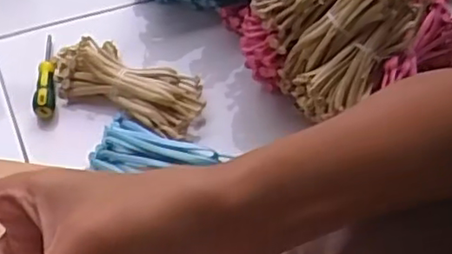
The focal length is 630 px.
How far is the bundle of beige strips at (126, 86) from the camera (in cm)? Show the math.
Opposite edges: (54, 57), (203, 110)
True size across the line of sight ≈ 22.5 cm
Size in pixels = √((203 - 54)² + (110 - 57)²) = 158 px
Distance from the camera = focal length · true size / size in pixels = 630 · 22.5 / 158 = 89.7 cm
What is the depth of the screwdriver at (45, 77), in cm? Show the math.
Opposite edges: (48, 34), (48, 120)
True size across the line of sight ≈ 12.4 cm
Size in pixels = 120 - 34 = 86 px
Distance from the camera = focal length · true size / size in pixels = 630 · 12.4 / 86 = 90.8 cm
